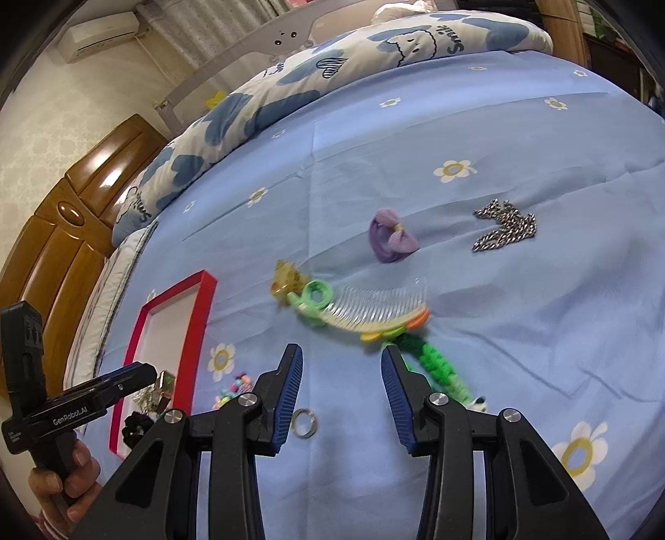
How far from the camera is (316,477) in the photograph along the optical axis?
5.67 inches

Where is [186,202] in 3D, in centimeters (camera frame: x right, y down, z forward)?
(-47.5, -25.8, 66.9)

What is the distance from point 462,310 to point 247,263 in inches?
10.60

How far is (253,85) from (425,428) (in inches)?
40.10

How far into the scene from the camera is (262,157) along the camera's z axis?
55.0cm

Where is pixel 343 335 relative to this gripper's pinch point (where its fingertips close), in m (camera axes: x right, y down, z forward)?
(0.004, 0.005, 0.079)

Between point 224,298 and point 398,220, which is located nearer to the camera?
point 398,220

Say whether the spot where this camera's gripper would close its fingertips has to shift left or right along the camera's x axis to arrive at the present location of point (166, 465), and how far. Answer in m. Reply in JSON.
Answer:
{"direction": "left", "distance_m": 0.048}

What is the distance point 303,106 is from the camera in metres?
0.633

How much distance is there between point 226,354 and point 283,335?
0.078 meters

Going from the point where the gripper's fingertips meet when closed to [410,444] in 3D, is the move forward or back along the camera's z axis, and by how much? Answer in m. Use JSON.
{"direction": "back", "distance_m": 0.063}

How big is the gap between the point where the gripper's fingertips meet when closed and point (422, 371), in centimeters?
6.8

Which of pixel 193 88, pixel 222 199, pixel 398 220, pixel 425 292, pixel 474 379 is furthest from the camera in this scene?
pixel 193 88

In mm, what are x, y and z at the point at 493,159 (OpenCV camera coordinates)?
(184, -149, 235)

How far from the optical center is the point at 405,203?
25.8 cm

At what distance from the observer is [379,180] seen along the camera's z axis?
29.9 cm

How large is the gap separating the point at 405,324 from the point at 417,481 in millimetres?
107

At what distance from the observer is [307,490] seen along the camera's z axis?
0.455ft

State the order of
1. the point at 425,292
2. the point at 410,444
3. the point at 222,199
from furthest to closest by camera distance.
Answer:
the point at 222,199 → the point at 425,292 → the point at 410,444

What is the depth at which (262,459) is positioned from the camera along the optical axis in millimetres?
168

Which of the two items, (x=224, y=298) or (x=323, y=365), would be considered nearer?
(x=323, y=365)

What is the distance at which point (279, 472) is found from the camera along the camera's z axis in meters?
0.156

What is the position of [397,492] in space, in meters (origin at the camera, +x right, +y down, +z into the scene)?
(0.037, 0.130, 0.118)

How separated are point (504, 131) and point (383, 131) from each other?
0.198 m

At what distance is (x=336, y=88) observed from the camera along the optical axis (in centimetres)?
58.8

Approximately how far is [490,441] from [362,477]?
10.9cm

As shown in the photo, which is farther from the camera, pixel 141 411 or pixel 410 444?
pixel 141 411
